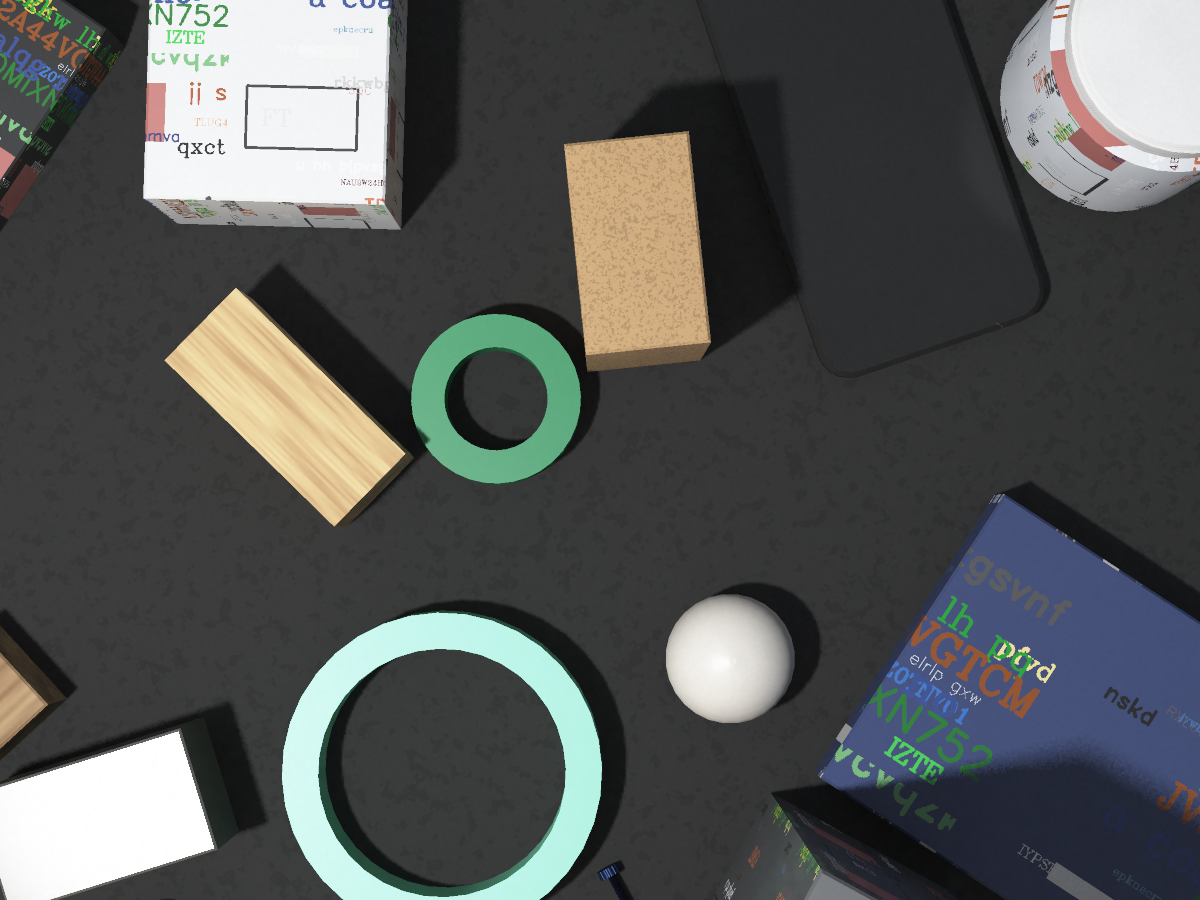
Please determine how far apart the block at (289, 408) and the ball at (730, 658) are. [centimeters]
15.3 centimetres

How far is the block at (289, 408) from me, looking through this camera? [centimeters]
86.0 centimetres

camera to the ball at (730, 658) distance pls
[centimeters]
86.1 centimetres

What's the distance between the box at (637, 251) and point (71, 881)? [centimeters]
25.1 centimetres

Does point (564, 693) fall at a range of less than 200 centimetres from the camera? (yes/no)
Yes

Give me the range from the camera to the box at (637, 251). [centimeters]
81.6 centimetres

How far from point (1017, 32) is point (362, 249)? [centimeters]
21.9 centimetres

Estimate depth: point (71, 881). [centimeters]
84.7 centimetres

